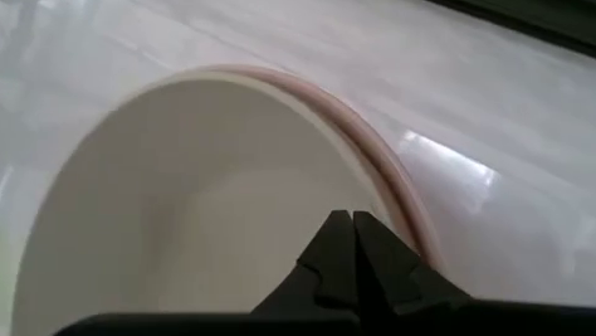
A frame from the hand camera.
The picture puts the spot at (19, 3) at a depth of 38 centimetres.
Relative to the camera, the spot at (513, 56) sits at a depth of 19 centimetres.
The straight-line distance between the spot at (522, 38) and the spot at (419, 97) is 5 centimetres.
Along the camera's viewing axis, the spot at (184, 193) is 19 centimetres out.
Judging by eye, the spot at (522, 38) is 19 centimetres from the camera.
The estimated depth of the spot at (142, 58) from the camera is 29 centimetres.
